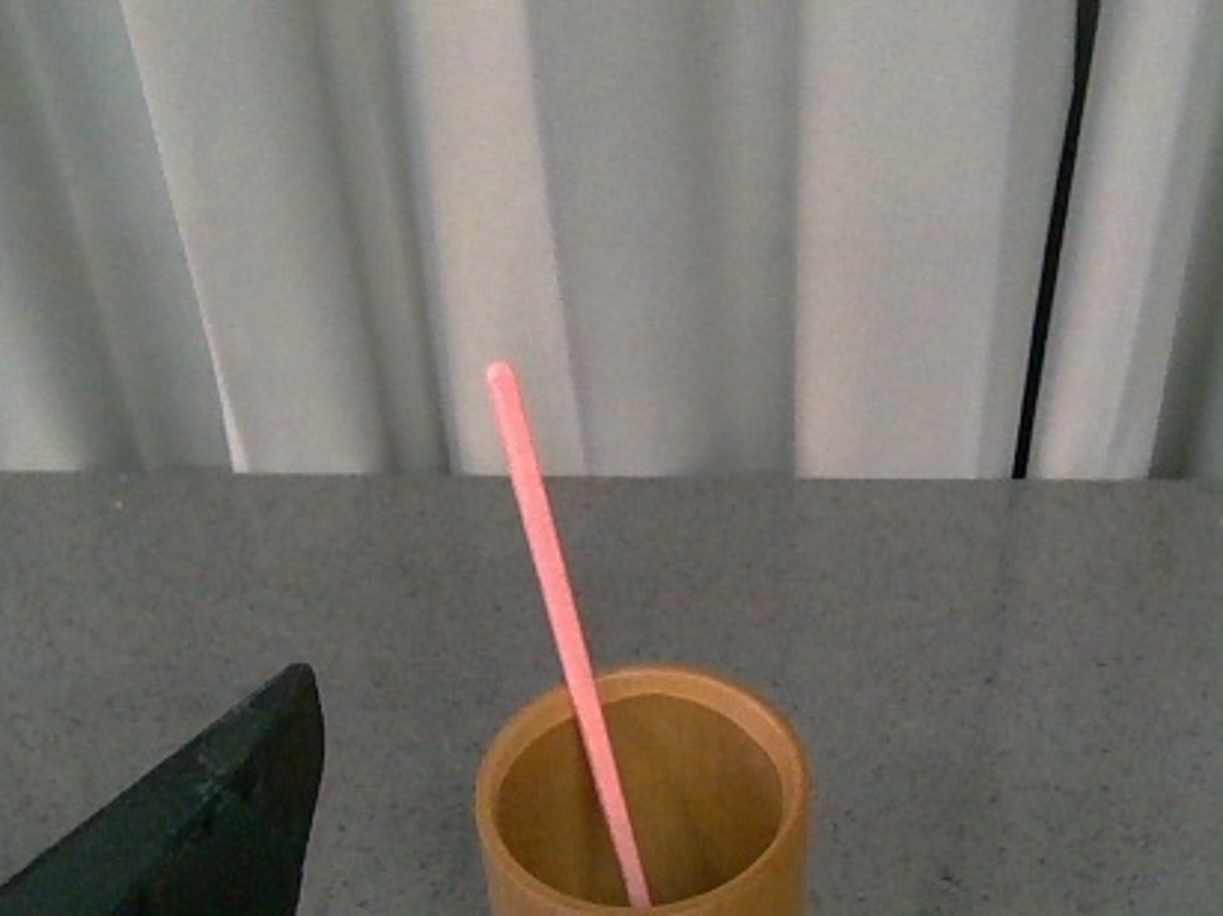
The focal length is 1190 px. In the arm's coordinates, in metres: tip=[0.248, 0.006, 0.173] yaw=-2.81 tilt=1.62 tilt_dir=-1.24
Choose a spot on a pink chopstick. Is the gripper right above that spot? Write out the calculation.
Pink chopstick: at (504, 397)
Going straight down, the gripper lands: below the image
Offset right in the image ~ -0.057 m
Offset up in the image ~ 0.196 m
Image right, in the arm's axes = (cos(yaw), sin(yaw)) = (cos(-2.81), sin(-2.81)) = (-0.946, -0.326)
Image up, in the arm's axes = (-sin(yaw), cos(yaw)) = (0.326, -0.946)
Move = offset right * image right + offset up * image up = -0.057 * (-0.946, -0.326) + 0.196 * (0.326, -0.946) = (0.118, -0.167) m
New position = tip + move = (0.248, 0.006) + (0.118, -0.167) = (0.366, -0.161) m
Distance to move = sqrt(0.118**2 + (-0.167)**2) = 0.204 m
Lined up (within 0.02 m)? 0.204 >= 0.02, so no
